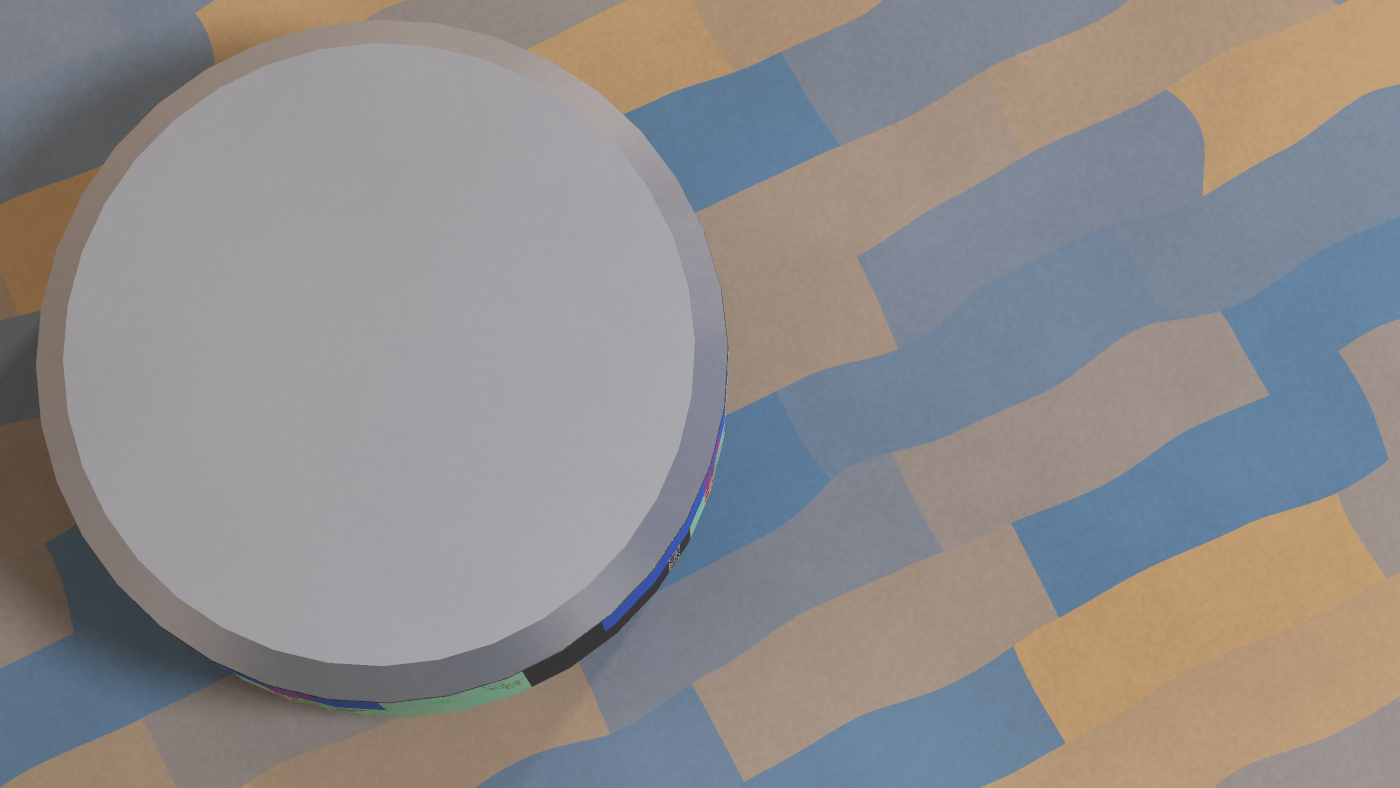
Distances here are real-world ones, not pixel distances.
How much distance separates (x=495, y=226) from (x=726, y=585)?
0.199ft

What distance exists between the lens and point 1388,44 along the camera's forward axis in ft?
1.59

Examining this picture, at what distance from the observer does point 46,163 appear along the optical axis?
1.583ft

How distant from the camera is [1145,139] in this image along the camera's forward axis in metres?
0.48

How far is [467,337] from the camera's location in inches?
17.45

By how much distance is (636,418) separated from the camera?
44.2 cm

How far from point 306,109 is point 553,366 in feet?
0.14

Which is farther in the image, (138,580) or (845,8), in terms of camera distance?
(845,8)

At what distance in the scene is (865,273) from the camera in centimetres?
48.0

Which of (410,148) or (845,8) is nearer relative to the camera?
(410,148)

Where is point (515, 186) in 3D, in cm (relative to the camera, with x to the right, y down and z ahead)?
(-2.3, -2.5, 44.6)

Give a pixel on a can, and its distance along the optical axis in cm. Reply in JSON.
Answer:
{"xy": [385, 367], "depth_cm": 44.3}

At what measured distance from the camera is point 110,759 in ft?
1.54

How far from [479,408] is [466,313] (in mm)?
12

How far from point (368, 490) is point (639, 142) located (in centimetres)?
5.5

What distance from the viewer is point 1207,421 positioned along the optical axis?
477mm

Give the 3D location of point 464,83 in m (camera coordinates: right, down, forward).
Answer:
(-0.029, -0.038, 0.448)
